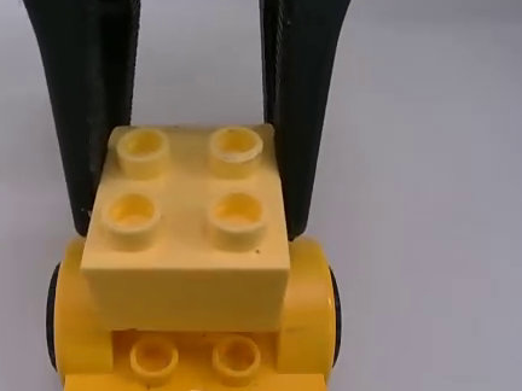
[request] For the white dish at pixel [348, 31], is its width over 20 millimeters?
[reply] This photo doesn't show any white dish.
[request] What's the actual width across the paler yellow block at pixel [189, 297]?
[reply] Close to 31 millimeters.
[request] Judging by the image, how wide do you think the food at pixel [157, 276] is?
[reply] No food in view, so I can't say.
